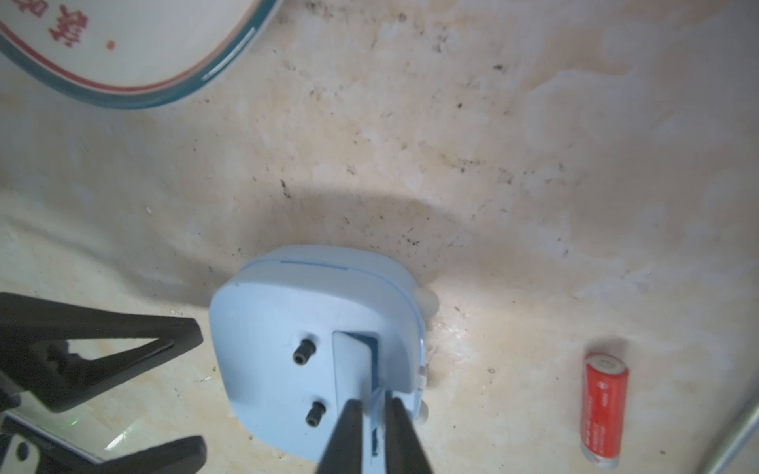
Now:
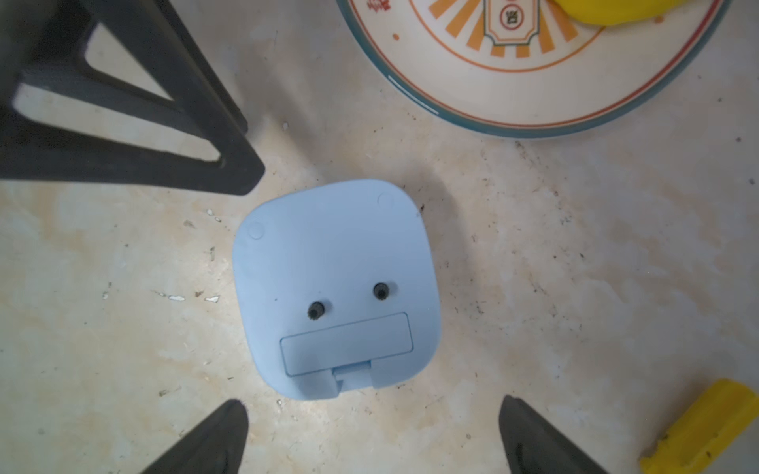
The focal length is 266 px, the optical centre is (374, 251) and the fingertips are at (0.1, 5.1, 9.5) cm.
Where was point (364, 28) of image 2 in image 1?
[89, 84]
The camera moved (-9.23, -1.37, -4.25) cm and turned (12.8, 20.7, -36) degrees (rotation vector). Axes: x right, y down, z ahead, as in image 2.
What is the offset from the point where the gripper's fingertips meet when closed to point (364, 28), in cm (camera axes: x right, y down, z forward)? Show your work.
Same point in image 1: (89, 84)
Lens distortion: small
Corrected for the turn = (89, 84) rotated by (-12.8, -20.7, 36) degrees = (97, -86)
Parallax in x = 97 - 364 = -267 px
Pixels from centre = 97 - 374 = -277 px
Depth = (focal length · move right - pixels from centre · move ahead) / parallax = (266 · (-9.23) - (-277) · (-4.25)) / (-267) = (-2455.18 - 1177.25) / (-267) = -3632.43 / (-267) = 13.6 cm
Right of the camera ≈ -0.5 cm
Down from the camera ≈ -10.7 cm
From the fingertips = (right, down, depth) - fingertips = (-0.5, -10.7, 13.6) - (0.1, 5.1, 9.5) = (-0.6, -15.8, 4.1) cm
Between the fingers? no
